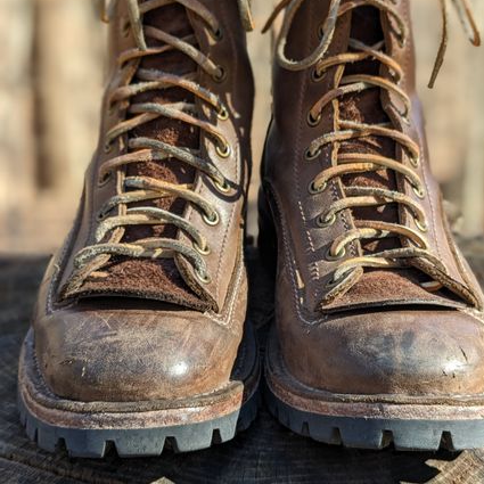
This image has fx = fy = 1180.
1. How far is the lug sole at (388, 417) to the boot toe cap at (395, 353), in cm?
distance from the lug sole at (388, 417) to the boot toe cap at (395, 353) is roughly 3.1 cm
